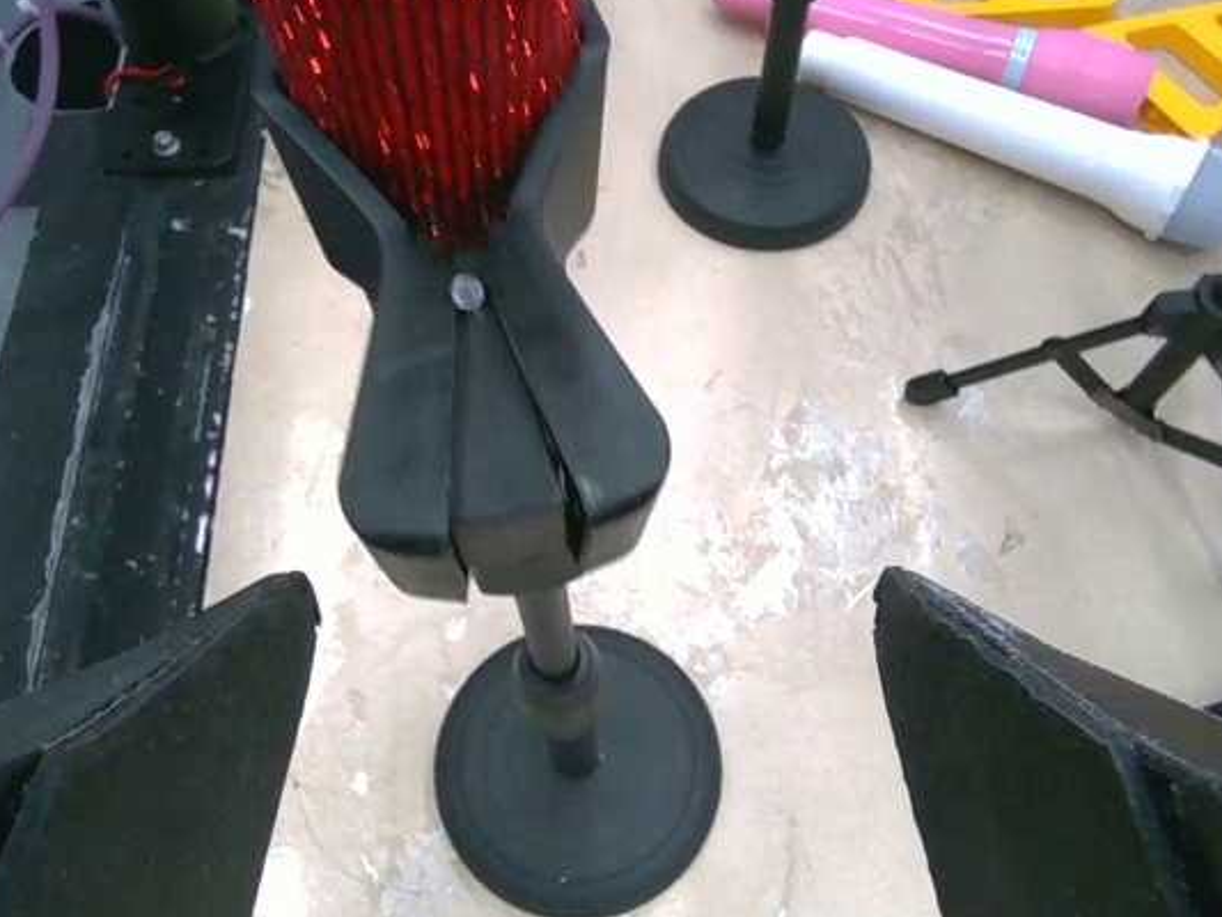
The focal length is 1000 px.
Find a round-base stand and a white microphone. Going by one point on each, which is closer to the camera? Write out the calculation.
Round-base stand: at (576, 844), depth ≈ 36.1 cm
White microphone: at (1177, 186), depth ≈ 46.1 cm
Depths: 36.1 < 46.1
Closer to the camera: round-base stand
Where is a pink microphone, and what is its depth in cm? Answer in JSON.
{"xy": [1069, 69], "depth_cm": 50.2}
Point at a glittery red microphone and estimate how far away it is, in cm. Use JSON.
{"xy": [413, 1], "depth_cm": 10.1}
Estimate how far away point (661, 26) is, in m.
0.574
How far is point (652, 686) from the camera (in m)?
0.389
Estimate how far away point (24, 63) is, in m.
0.557
